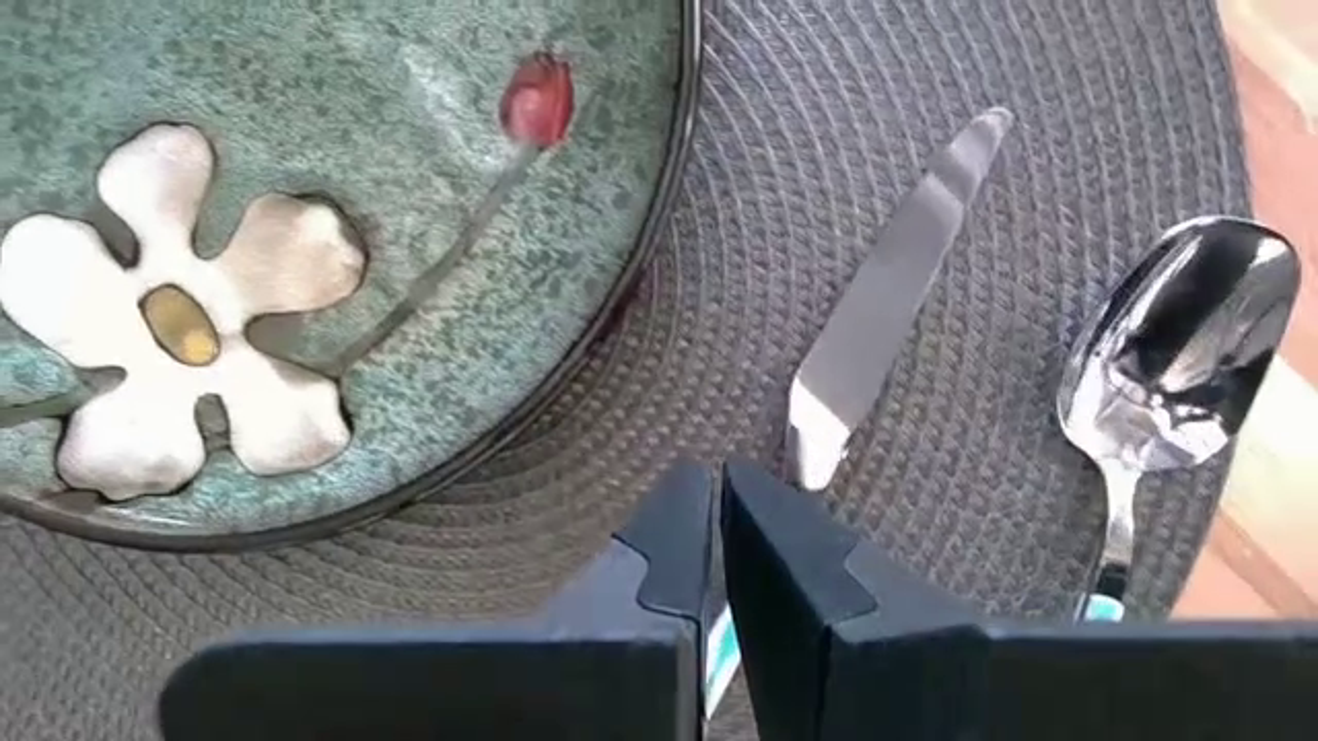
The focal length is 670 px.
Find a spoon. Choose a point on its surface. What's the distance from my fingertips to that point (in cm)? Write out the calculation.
Where the fingertips would meet: pixel (723, 486), depth ≈ 10.9 cm
Spoon: pixel (1174, 348), depth ≈ 14.6 cm
Ahead = object depth − fingertip depth = 14.6 − 10.9 = 3.7 cm
Right of the fingertips ≈ 10.3 cm
Down from the fingertips ≈ -2.4 cm
Total distance = √(ahead² + right² + down²) = √(3.7² + 10.3² + (-2.4)²) = 11.2 cm
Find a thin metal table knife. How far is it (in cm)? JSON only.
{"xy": [861, 338], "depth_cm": 15.8}
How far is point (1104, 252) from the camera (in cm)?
15.6
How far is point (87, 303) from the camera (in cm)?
16.7
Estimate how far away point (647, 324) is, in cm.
16.2
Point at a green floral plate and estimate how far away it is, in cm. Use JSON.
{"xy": [336, 192], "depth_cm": 16.4}
